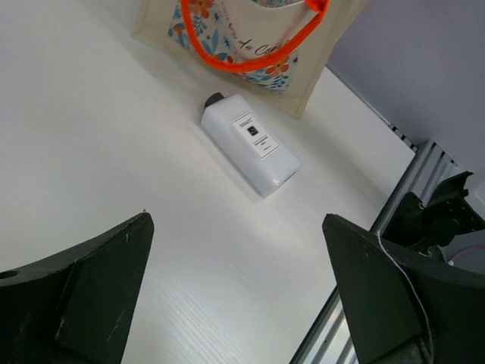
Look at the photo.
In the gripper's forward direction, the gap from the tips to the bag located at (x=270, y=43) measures 0.326 m.
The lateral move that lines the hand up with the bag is 0.036 m right.
